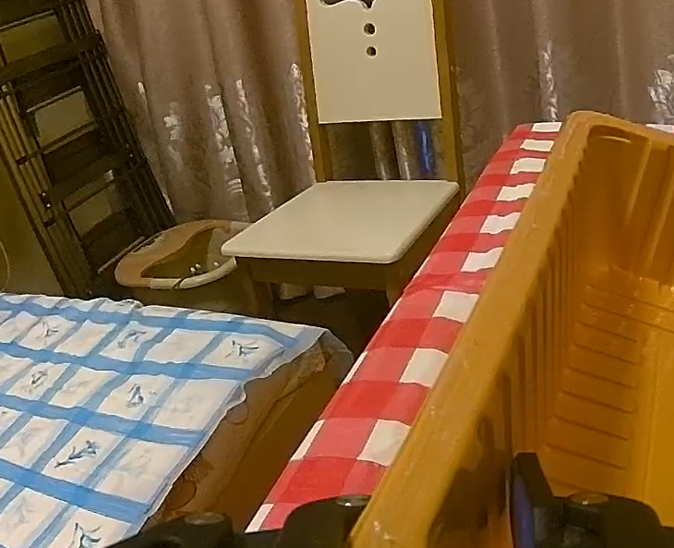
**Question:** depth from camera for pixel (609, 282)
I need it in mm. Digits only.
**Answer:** 298

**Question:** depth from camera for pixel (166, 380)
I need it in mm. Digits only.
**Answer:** 910

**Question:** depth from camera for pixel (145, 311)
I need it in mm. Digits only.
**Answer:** 1108

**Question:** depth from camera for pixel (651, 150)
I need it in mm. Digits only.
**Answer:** 288

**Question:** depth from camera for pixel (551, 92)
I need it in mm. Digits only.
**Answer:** 1456

